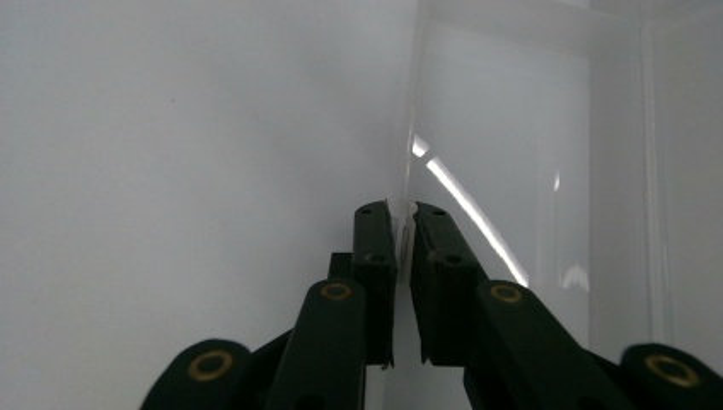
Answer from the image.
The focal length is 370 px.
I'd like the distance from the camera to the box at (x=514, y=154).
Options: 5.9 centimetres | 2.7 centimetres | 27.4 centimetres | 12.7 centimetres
12.7 centimetres
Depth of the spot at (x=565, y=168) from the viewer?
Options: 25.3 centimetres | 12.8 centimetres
12.8 centimetres
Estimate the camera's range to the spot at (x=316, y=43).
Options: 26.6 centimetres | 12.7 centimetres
12.7 centimetres
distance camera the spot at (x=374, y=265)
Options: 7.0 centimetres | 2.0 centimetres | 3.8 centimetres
7.0 centimetres
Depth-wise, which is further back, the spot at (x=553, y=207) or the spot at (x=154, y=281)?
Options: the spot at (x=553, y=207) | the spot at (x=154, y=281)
the spot at (x=553, y=207)
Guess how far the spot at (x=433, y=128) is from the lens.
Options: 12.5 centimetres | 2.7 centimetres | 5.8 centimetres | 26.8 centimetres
12.5 centimetres
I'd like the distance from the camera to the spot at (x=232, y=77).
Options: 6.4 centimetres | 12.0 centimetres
12.0 centimetres
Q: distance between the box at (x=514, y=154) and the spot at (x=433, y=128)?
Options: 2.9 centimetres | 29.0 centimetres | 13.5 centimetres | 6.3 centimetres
2.9 centimetres
